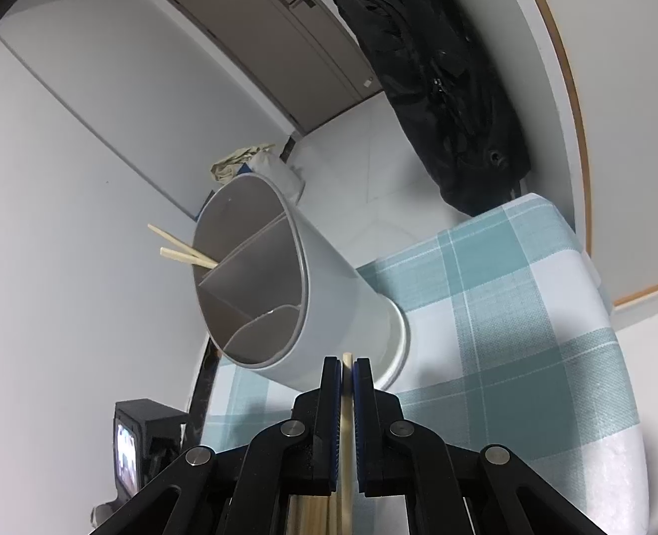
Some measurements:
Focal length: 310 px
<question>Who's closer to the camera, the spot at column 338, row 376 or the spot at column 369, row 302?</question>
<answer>The spot at column 338, row 376 is closer to the camera.</answer>
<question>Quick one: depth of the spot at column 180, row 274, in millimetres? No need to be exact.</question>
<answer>1269mm, roughly.</answer>
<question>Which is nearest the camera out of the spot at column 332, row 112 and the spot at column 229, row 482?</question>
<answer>That would be the spot at column 229, row 482.</answer>
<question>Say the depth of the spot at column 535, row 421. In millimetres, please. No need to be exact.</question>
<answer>About 145mm.</answer>
